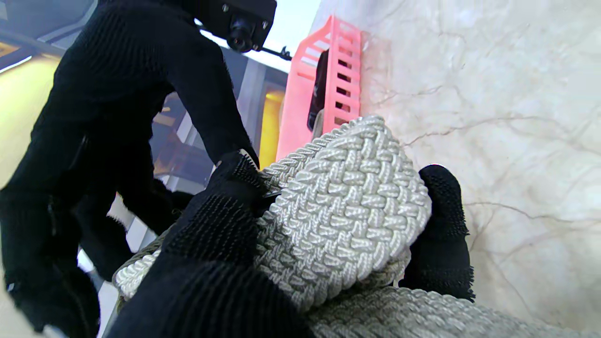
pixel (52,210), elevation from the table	220 millimetres.
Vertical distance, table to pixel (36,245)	219 millimetres.
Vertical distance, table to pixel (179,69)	190 millimetres.
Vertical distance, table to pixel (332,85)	45 millimetres.
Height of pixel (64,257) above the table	211 millimetres.
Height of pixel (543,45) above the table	0 millimetres.
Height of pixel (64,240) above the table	213 millimetres.
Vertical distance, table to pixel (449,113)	0 millimetres.
